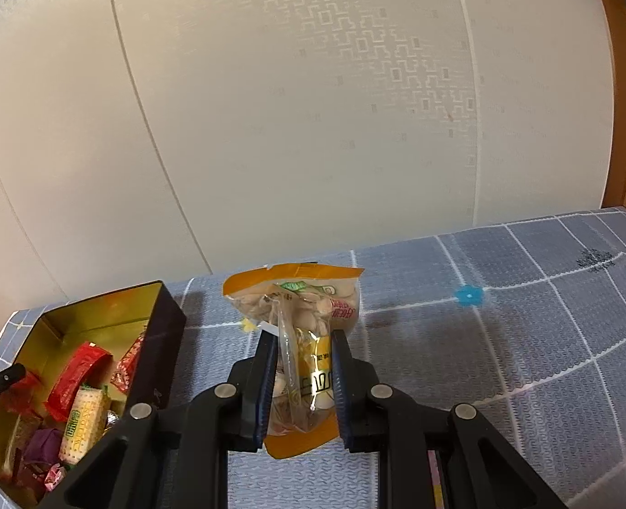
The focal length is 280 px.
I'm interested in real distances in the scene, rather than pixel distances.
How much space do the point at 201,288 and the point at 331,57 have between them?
305 mm

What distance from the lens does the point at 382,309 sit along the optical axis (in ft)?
0.804

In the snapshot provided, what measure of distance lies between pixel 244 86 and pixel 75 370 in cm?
37.6

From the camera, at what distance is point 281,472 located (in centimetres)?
14.3

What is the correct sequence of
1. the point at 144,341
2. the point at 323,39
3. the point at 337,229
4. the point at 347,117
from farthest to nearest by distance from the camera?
1. the point at 337,229
2. the point at 347,117
3. the point at 323,39
4. the point at 144,341

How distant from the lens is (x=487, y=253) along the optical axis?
10.57 inches

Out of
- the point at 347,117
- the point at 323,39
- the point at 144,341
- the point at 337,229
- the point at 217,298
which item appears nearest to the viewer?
the point at 144,341

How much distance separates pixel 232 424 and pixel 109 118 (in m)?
0.374

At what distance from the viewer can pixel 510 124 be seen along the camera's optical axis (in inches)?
10.54

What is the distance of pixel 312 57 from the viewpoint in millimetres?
237

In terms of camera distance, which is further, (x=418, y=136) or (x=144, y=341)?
(x=418, y=136)

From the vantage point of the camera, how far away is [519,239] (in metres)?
0.273

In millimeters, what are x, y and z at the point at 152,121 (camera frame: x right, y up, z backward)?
(-189, 161, -266)

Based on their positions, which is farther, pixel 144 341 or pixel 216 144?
pixel 216 144

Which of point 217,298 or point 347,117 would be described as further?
point 217,298

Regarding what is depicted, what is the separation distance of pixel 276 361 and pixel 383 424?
46 mm

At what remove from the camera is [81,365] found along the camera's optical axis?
0.731ft

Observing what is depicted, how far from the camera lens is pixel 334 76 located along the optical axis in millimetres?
250

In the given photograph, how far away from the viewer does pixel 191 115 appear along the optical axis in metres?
0.267

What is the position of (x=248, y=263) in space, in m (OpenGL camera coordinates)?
(-0.091, -0.013, -0.388)

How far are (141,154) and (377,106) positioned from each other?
28.8 cm

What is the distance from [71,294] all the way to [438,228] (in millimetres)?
702

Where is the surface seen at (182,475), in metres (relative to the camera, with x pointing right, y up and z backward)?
(-0.028, -0.049, -0.042)
